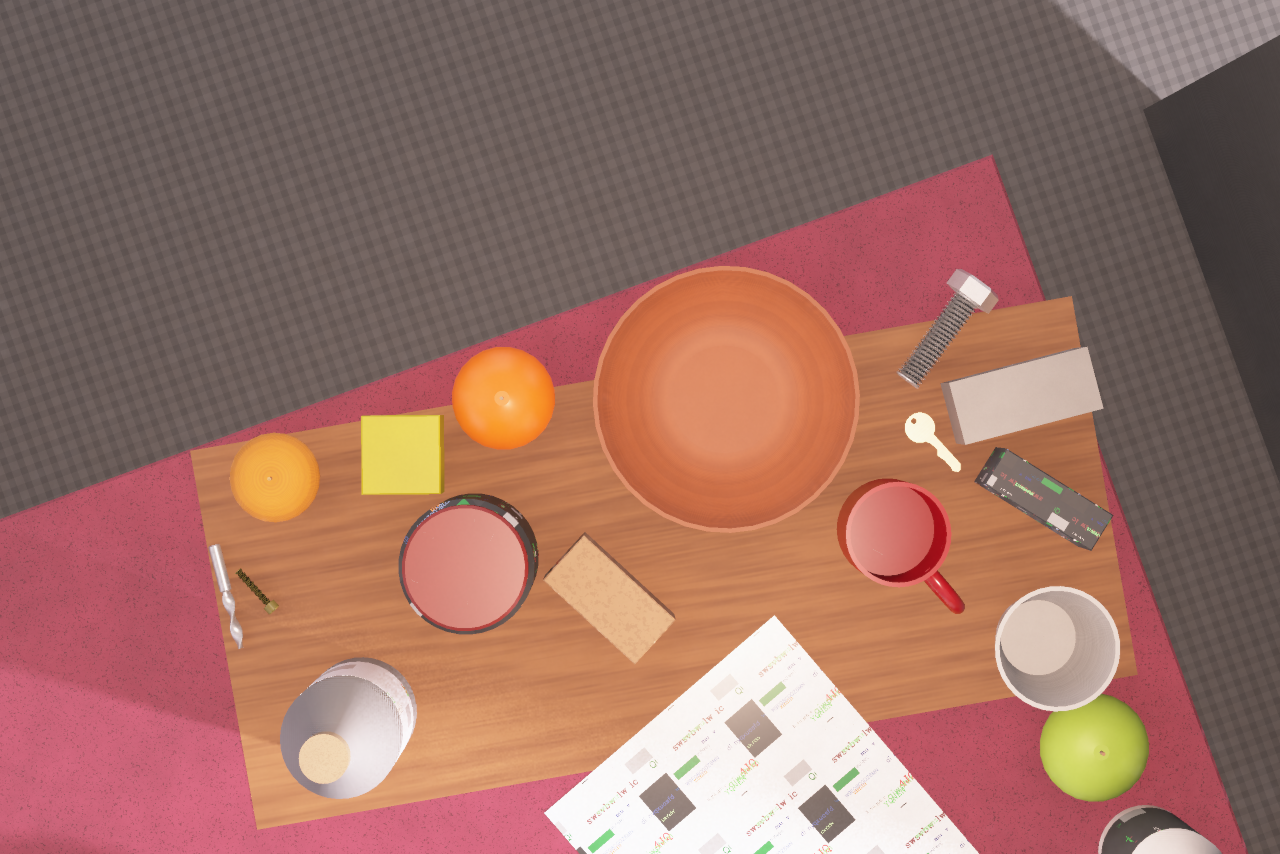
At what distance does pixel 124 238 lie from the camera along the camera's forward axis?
2.961 meters

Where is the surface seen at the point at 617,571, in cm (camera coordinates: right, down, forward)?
(-1.5, 9.7, 225.9)

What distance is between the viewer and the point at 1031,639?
2321 mm

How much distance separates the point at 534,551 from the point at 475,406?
0.357 ft

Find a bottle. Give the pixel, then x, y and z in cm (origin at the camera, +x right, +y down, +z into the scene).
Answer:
(348, 728), at (-18.1, 18.7, 208.3)

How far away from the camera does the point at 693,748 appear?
2324mm

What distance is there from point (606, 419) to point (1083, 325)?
79.8 centimetres

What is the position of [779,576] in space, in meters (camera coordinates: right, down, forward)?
(0.097, 0.104, 2.324)

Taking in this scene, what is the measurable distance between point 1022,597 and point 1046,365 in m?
0.162

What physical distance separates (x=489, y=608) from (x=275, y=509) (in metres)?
0.190

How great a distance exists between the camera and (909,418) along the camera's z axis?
2.320m

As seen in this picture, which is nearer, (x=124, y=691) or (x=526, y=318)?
(x=124, y=691)

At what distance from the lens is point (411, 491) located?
2.268m

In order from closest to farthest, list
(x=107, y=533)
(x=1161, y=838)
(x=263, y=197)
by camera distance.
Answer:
(x=1161, y=838) < (x=107, y=533) < (x=263, y=197)

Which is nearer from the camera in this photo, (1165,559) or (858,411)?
(858,411)

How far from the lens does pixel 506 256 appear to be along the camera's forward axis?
2.963m

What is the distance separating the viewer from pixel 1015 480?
7.405ft

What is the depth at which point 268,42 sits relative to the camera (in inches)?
116.56
